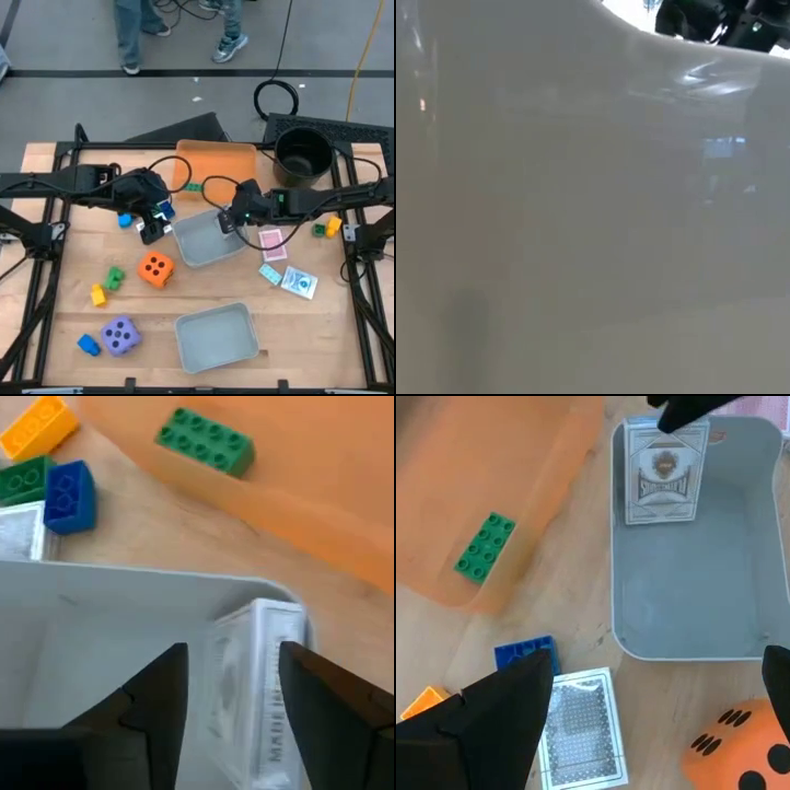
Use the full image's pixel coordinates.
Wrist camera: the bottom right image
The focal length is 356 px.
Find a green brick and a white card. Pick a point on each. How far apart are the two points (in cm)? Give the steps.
Green brick: at (485, 544), depth ≈ 31.5 cm
White card: at (663, 474), depth ≈ 29.7 cm
Gap across the image ≈ 16.7 cm
Depth gap = 31.5 − 29.7 = 1.8 cm
Straight-line distance = √(gap across the image² + depth gap²) = √(16.7² + 1.8²) = 16.8 cm
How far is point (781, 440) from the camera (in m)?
0.285
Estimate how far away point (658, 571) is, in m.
0.330
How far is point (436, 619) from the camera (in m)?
0.317
